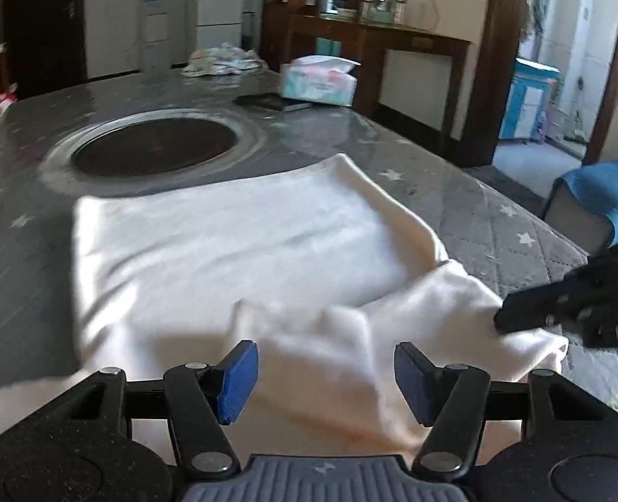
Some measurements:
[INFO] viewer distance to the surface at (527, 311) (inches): 8
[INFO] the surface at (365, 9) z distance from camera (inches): 77
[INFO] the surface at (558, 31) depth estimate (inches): 109
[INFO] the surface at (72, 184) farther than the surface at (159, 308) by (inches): 6
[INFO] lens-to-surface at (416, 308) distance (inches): 9
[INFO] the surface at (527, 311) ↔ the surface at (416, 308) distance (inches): 3
